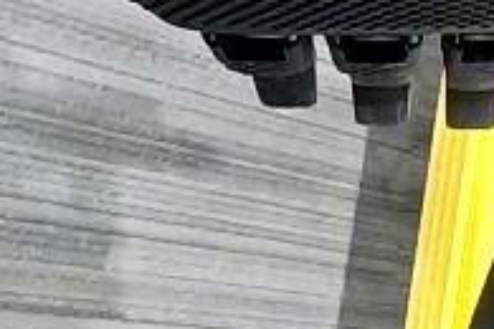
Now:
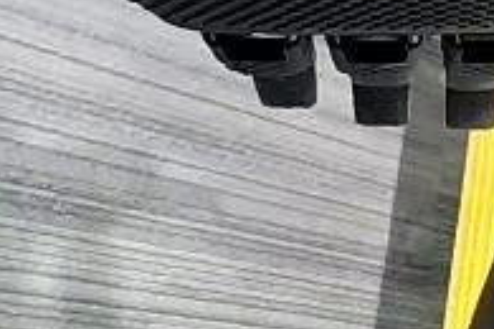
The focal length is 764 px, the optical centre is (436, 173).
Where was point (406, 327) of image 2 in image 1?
[381, 255]
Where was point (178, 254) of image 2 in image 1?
[139, 174]
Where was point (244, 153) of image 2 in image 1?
[210, 69]
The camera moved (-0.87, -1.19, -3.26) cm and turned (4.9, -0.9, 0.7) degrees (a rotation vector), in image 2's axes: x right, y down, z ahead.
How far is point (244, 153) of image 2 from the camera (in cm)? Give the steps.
In image 1: (210, 69)
Lens distortion: small
Without the rotation = (210, 69) rotated by (-4.9, 0.9, -0.7) degrees = (224, 138)
Shift in x = 224 - 244 = -20 px
Pixels from centre = 224 - 436 = -212 px
Depth = (focal length * move right - pixels from centre * move ahead) / shift = (764 * (-0.87) - (-212) * (-3.26)) / (-20) = (-664.68 - 691.12) / (-20) = -1355.8 / (-20) = 67.8 cm
